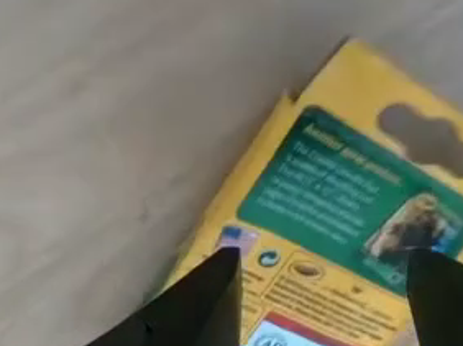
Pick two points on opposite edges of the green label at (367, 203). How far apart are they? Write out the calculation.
Physical size ≈ 3.1 cm
Edges: (334, 260), (396, 156)
Size in the image = √((396 - 334)² + (260 - 156)²) = 121 px
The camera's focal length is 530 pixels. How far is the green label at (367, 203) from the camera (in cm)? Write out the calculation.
Depth = focal length × physical size / size in the image = 530 × 3.1 / 121 = 13.6 cm
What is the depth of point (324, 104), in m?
0.12
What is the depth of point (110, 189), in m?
0.13
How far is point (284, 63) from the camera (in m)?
0.12
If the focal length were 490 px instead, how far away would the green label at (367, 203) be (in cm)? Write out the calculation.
Depth = focal length × physical size / size in the image = 490 × 3.1 / 121 = 12.6 cm
